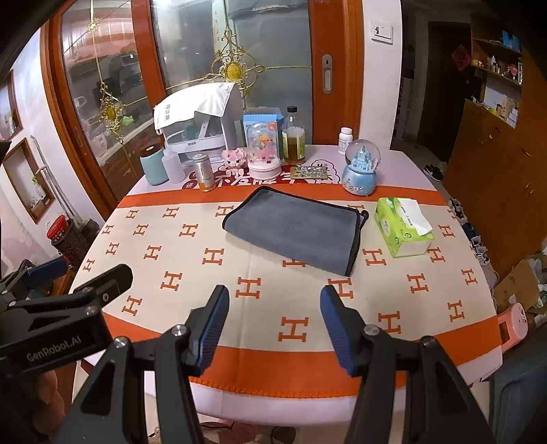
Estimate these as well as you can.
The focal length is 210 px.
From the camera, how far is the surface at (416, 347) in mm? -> 69 mm
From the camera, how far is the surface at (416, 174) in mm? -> 622 mm
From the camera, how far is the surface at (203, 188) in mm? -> 606 mm
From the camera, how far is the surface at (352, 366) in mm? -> 70 mm
